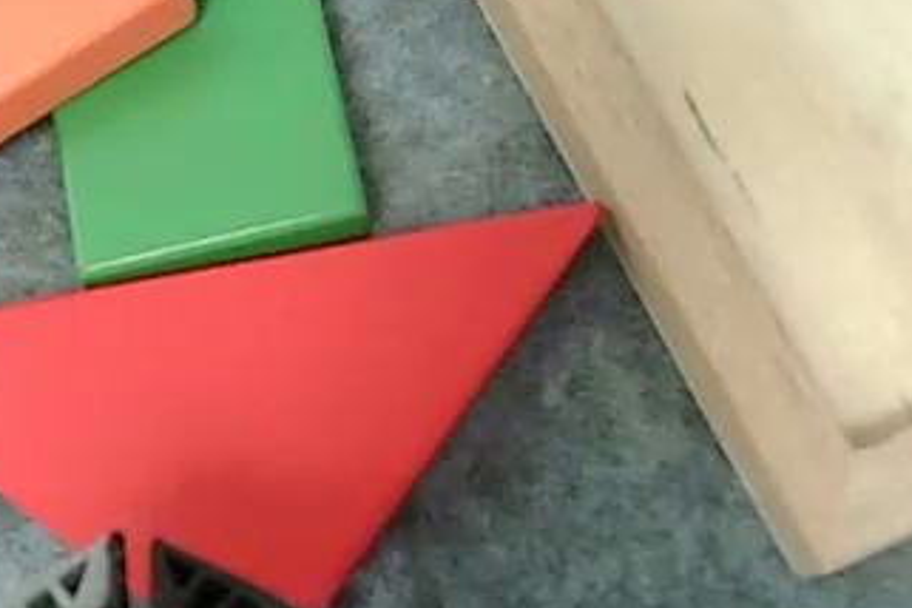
Prompt: Please work out how wide the green square at column 208, row 157 is. Answer in meters. Roughly is fine. Just the number.
Response: 0.04

Prompt: the depth at the green square at column 208, row 157? Answer in meters. Roughly is fine. Just the number.
Response: 0.16

Prompt: For this image, determine the depth of the red triangle at column 240, row 413. Answer in meters. Roughly is fine. Just the number.
Response: 0.15

